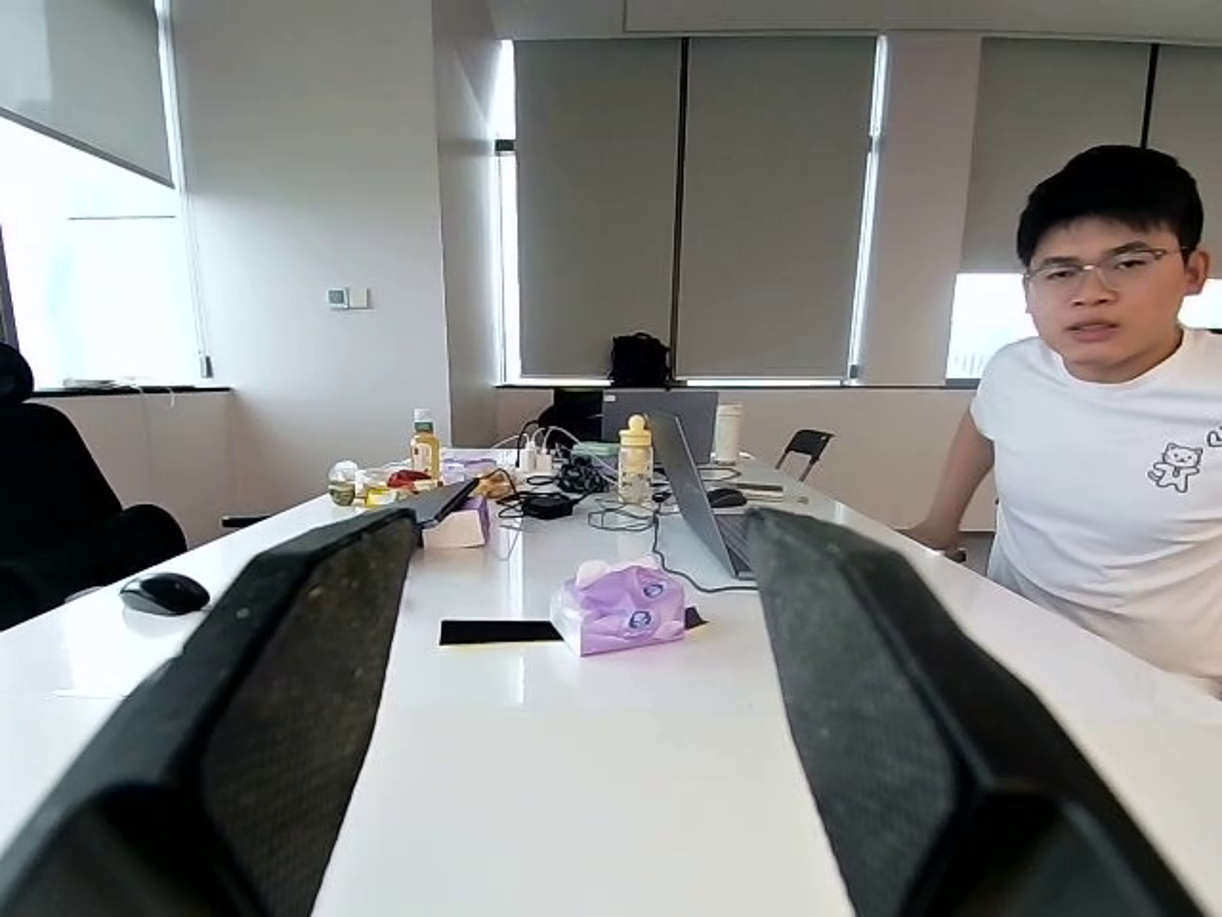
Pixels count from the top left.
Give me the width of the tissue pack, please. -> Around 3.3 inches
What depth would a depth sensor at the camera report for the tissue pack? -> Around 22.5 inches
How big is the tissue pack along its longest side? -> Around 5.7 inches
